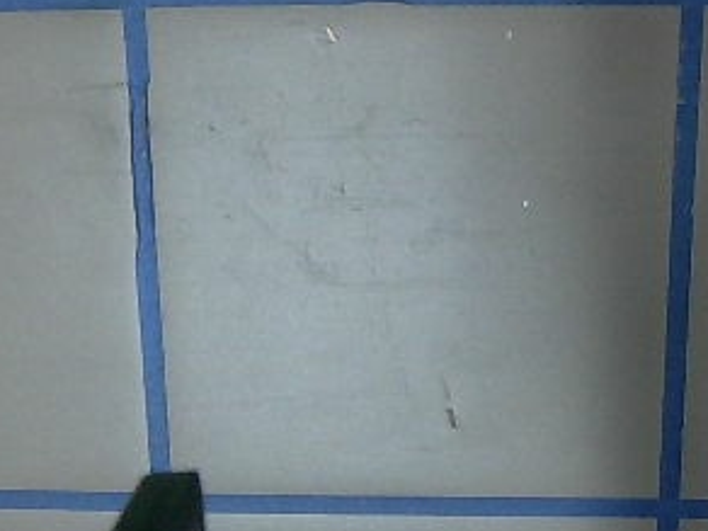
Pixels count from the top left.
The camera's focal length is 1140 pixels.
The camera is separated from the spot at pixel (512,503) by 53.0 cm.
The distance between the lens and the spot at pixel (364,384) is 52.2 cm.
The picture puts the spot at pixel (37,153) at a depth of 51.0 cm.
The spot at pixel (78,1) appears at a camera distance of 49.0 cm.
